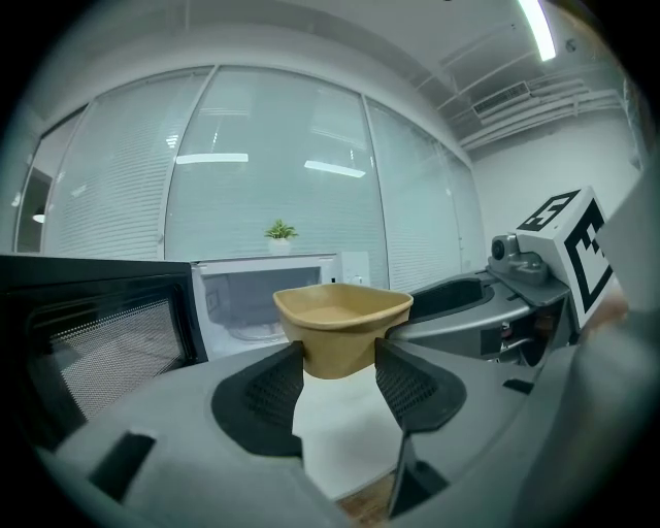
[request] Quick check: how far is the spot at <305, 232> from the spot at <407, 366>? In centimeters, please. Round it. Number only.
[reply] 66
[request] Determine whether the spot at <451, 243> is located at a distance greater than 49 centimeters from the camera.
[reply] yes
[request] So how far away from us is the spot at <364, 394> in this picture? In centimeters, please. Round it. Number only.
[reply] 22
[request] Looking at this photo, what's the depth of the spot at <407, 366>? In centimeters, please. Round it. Number only.
[reply] 6
[request] what is distance of the spot at <305, 232> to the camera
In centimeters, please. Round it. Number only.
[reply] 67
[request] Could you estimate how far the spot at <236, 343> is from the camera? In centimeters, please. Round it. Number only.
[reply] 32
[request] What is the distance between the spot at <451, 243> and the spot at <364, 394>, measured point to point? In centimeters, please. Round it. Number only.
[reply] 150
